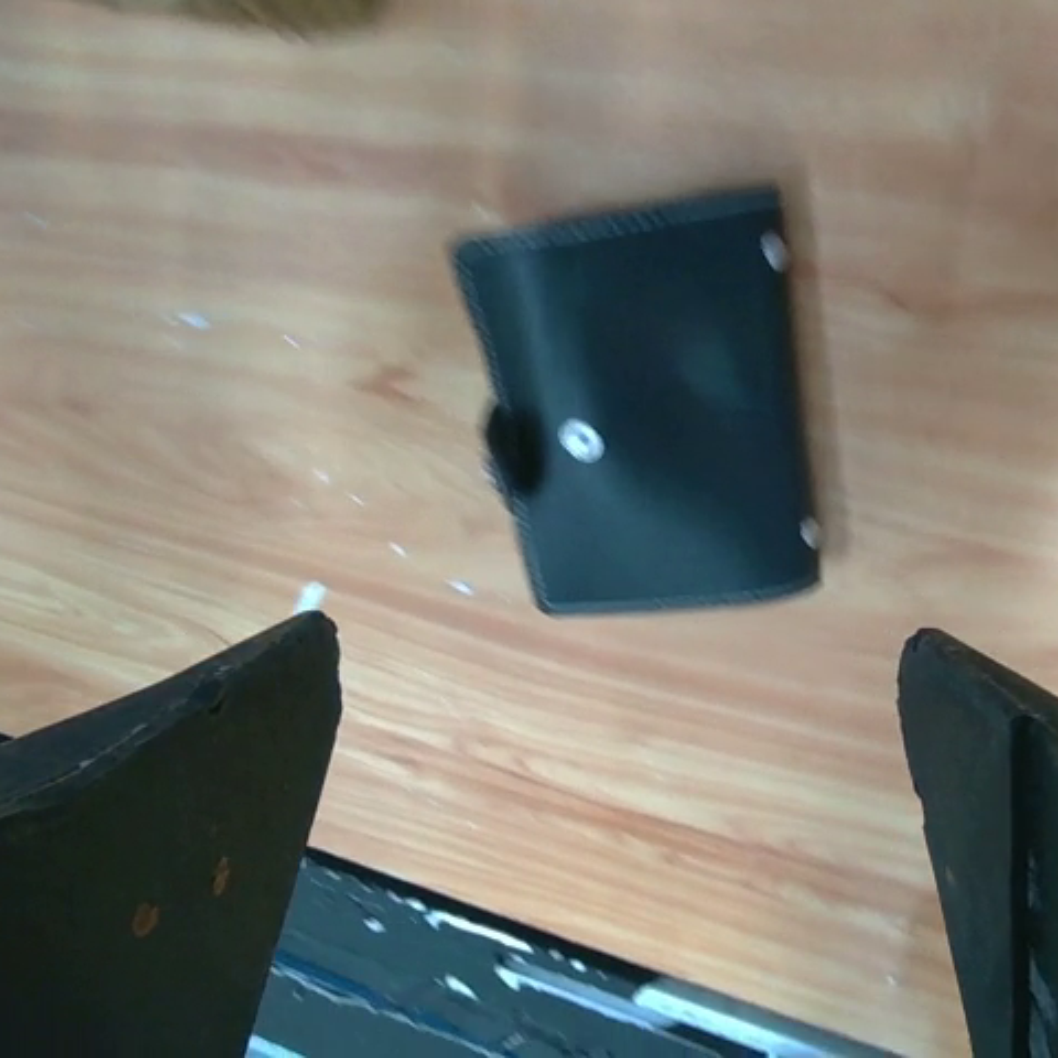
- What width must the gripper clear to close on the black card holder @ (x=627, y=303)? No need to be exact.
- Measured across, the black card holder @ (x=627, y=303) comes to 85 millimetres.
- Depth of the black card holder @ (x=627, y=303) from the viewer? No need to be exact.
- The estimated depth of the black card holder @ (x=627, y=303) from the camera is 243 millimetres.
